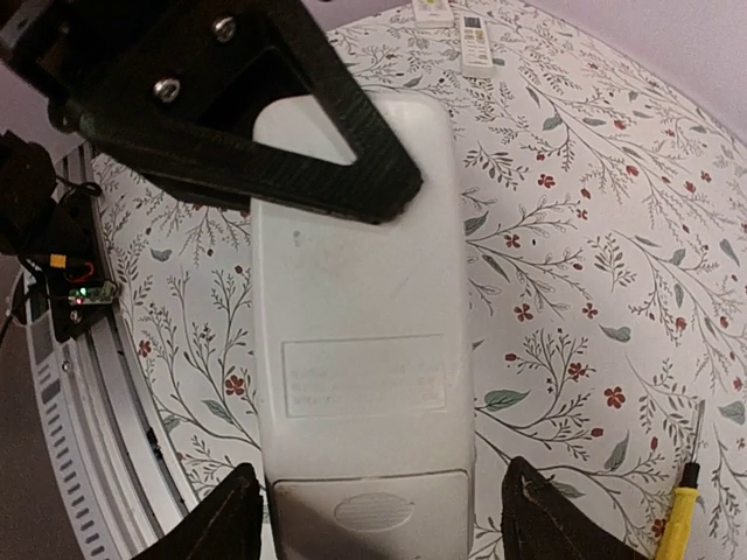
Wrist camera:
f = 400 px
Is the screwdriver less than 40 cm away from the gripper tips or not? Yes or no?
Yes
